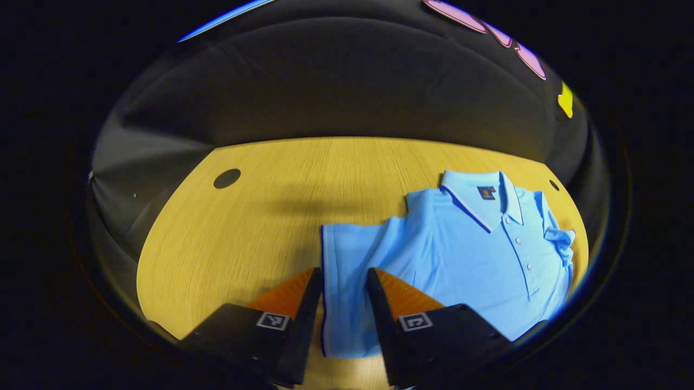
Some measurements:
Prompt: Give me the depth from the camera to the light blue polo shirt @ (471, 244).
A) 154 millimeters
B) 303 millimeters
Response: A

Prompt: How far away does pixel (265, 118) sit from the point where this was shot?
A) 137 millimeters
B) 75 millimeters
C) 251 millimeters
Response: C

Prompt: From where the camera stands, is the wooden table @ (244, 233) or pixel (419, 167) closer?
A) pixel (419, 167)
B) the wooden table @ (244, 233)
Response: B

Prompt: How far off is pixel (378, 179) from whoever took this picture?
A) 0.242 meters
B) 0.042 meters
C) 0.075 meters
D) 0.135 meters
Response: A

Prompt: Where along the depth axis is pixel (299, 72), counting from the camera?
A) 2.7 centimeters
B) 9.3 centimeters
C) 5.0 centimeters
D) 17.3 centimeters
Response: D

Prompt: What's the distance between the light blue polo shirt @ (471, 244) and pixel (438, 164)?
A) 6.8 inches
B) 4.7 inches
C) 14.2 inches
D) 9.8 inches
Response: A

